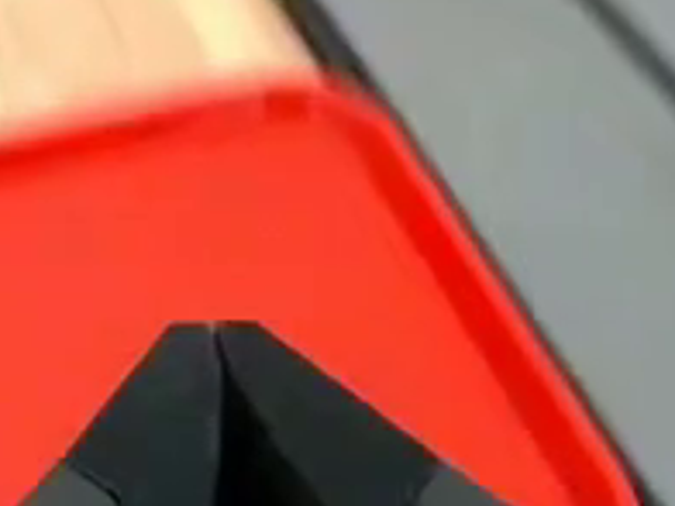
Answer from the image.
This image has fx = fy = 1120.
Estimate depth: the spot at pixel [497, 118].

About 196.9 centimeters.

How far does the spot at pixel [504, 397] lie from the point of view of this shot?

About 60.3 centimeters.

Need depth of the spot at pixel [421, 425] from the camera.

About 58.3 centimeters.

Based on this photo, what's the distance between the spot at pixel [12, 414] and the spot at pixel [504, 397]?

About 25.0 centimeters.

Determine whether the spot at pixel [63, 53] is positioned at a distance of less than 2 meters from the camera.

Yes.

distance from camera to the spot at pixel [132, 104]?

About 64.2 centimeters.

